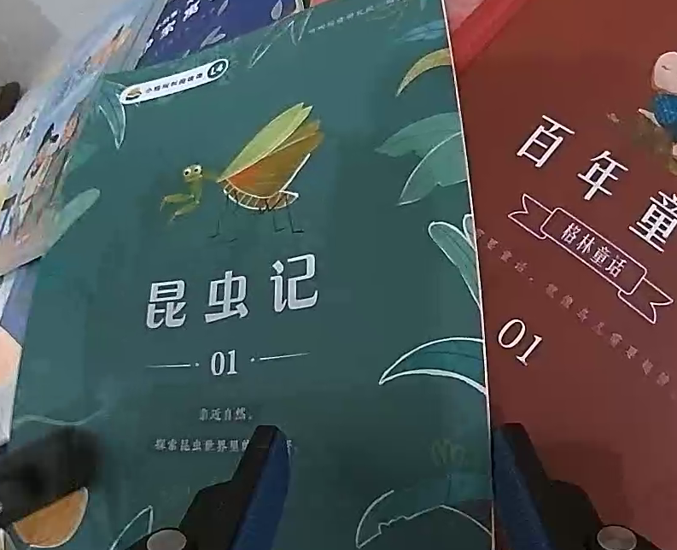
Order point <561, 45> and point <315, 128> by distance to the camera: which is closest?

Point <561, 45>

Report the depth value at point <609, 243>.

119 mm

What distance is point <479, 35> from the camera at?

160 mm

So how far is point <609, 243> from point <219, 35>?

201 mm

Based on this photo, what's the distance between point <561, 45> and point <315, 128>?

85 mm

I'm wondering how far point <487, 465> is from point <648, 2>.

153 mm

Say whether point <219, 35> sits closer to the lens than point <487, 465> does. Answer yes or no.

No

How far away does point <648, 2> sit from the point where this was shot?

135 mm

